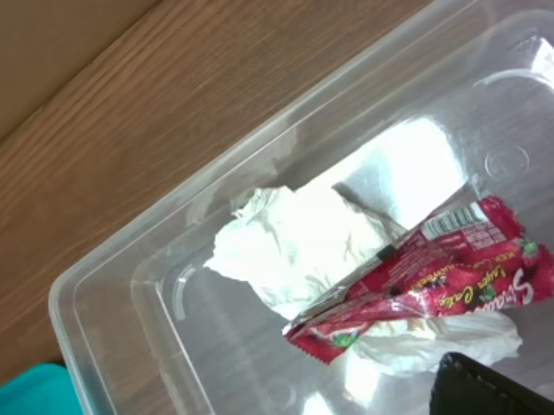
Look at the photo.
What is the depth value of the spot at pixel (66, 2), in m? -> 0.336 m
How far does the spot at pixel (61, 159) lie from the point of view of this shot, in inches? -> 16.4 in
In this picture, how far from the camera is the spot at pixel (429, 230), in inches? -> 11.4 in
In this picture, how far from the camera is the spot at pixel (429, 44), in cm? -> 25.7 cm
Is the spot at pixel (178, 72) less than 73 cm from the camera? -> yes
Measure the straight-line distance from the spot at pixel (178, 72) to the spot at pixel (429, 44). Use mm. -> 195 mm
